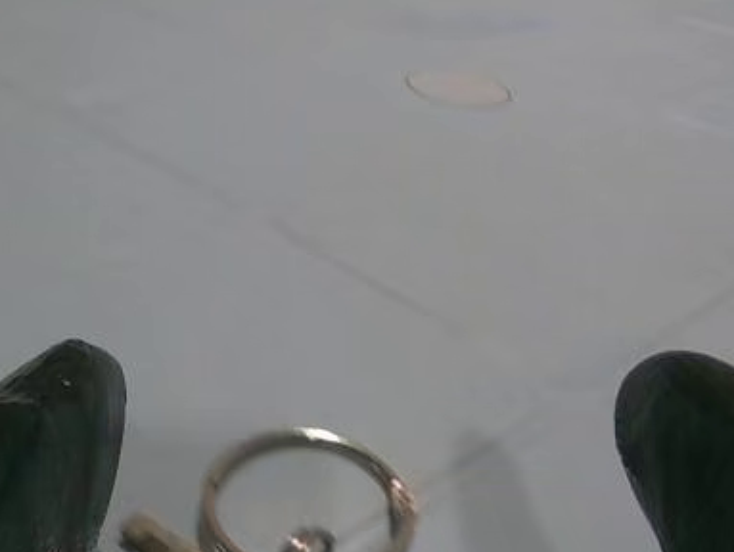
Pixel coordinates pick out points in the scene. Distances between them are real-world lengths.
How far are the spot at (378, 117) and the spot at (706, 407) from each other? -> 261 mm.
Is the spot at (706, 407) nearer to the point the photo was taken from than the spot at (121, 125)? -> Yes.
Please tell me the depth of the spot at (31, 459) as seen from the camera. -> 68 mm.
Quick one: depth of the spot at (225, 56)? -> 376 mm.
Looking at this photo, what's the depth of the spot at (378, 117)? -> 332 mm.
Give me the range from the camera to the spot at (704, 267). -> 254 mm.
